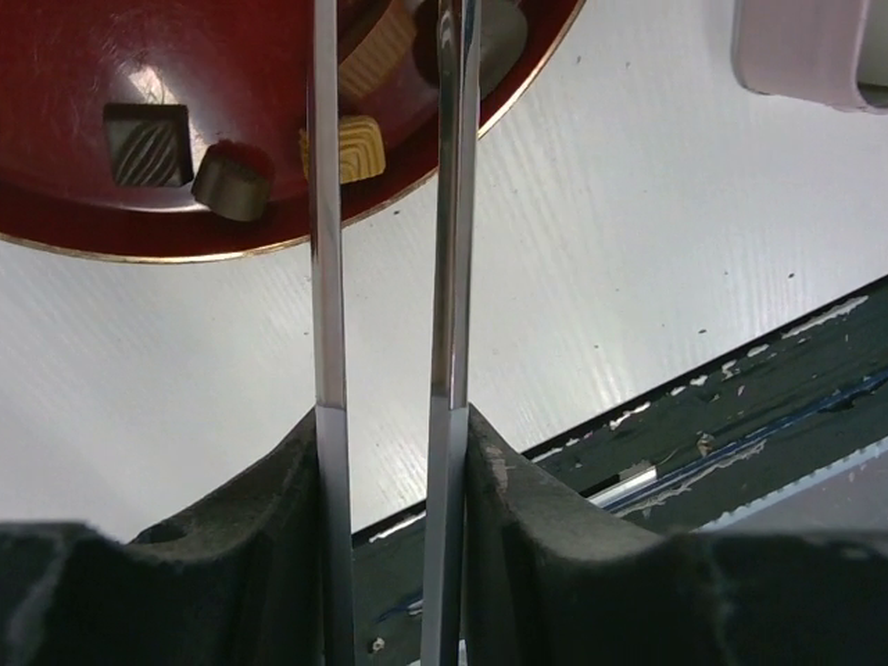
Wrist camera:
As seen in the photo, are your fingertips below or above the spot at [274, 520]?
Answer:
Above.
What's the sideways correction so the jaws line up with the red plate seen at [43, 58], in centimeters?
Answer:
Left by 11.5 cm.
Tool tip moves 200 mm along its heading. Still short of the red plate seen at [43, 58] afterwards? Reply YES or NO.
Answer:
NO.
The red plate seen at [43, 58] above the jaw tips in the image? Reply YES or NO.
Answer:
YES.
